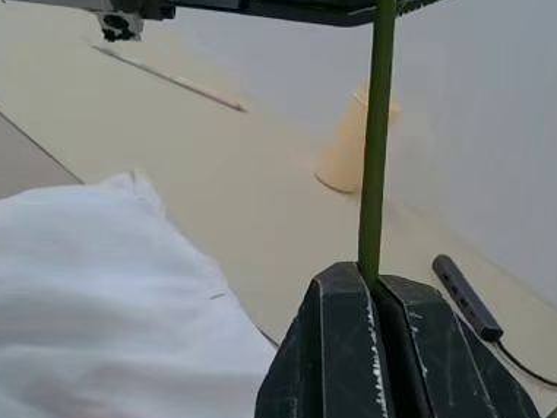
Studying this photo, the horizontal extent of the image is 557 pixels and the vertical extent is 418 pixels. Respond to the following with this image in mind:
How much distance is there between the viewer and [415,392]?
63 millimetres

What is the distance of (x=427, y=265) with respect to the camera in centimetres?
58.7

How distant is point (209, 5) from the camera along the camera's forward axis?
157 millimetres

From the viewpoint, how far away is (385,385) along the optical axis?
0.06 meters

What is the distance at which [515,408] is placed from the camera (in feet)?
0.20

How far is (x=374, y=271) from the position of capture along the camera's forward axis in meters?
0.09

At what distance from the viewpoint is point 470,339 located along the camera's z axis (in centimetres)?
7.0

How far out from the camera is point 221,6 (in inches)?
6.19
